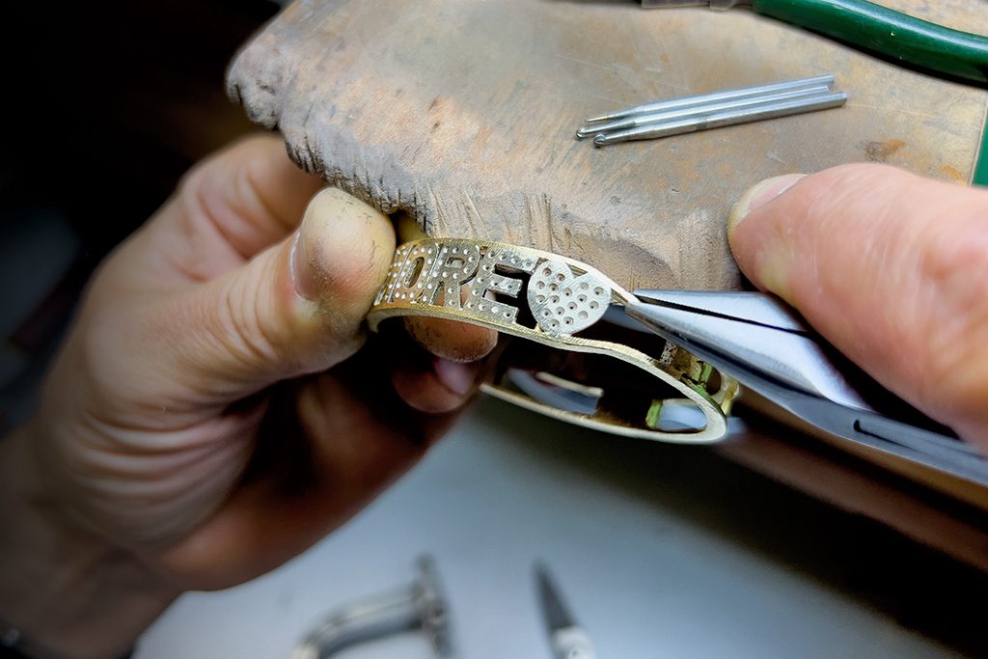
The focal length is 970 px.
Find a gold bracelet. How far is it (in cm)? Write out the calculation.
Pixel: (558, 327)
Edge pixels: (397, 253), (727, 425)
Apparent size = sqrt((727 - 397)^2 + (425 - 253)^2) = 372 px
Actual size: about 6.1 cm
Distance from the camera = focal length * actual size / apparent size = 970 * 6.1 / 372 = 15.9 cm
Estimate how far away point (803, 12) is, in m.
0.178
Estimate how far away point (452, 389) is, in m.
0.222
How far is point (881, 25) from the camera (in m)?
0.175
